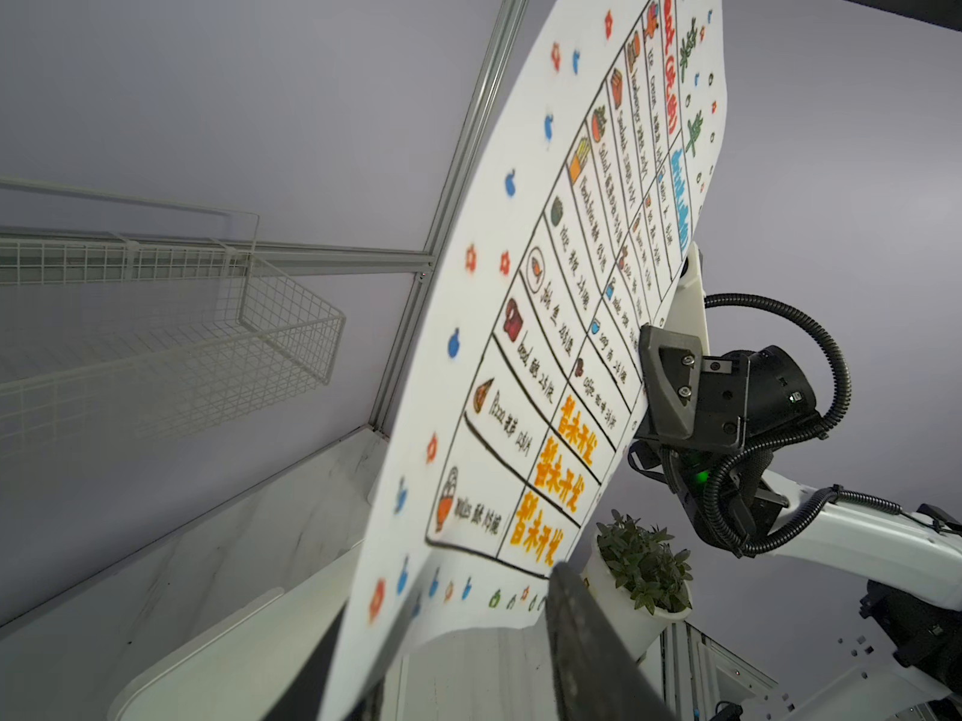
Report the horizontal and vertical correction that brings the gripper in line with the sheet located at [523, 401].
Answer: Right 14 mm, up 23 mm
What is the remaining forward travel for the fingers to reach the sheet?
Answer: ~38 mm
